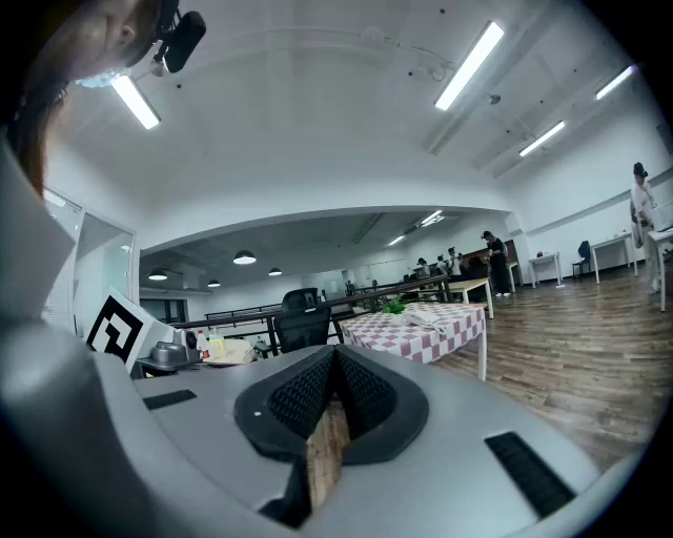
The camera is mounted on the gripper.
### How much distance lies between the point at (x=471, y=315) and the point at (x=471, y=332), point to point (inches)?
Somewhere around 5 inches.

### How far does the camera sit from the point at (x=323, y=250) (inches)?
Looks like 257 inches.

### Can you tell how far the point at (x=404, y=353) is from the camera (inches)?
Roughly 29 inches.

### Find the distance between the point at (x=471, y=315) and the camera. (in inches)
Around 34 inches.

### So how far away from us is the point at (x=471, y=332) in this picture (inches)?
Looks like 34 inches.

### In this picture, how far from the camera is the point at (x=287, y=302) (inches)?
I'd say 45 inches.

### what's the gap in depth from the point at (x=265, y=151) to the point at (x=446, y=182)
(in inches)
The point at (x=446, y=182) is farther by 20 inches.

